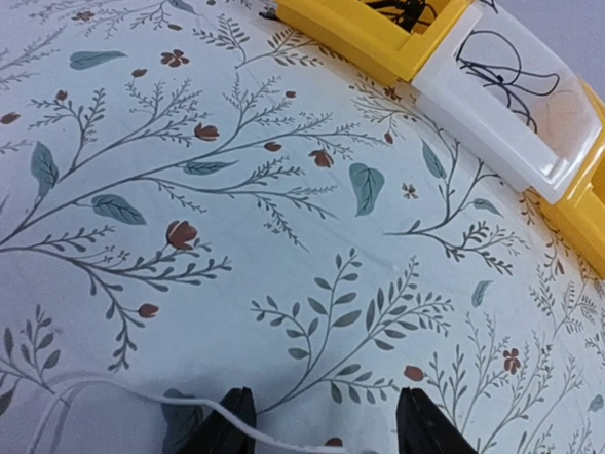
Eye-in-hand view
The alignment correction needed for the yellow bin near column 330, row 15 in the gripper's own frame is 0.2 centimeters to the right and 12.3 centimeters up.
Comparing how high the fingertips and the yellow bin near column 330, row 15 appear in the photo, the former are lower.
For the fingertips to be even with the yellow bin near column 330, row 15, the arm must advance 16.0 centimeters.
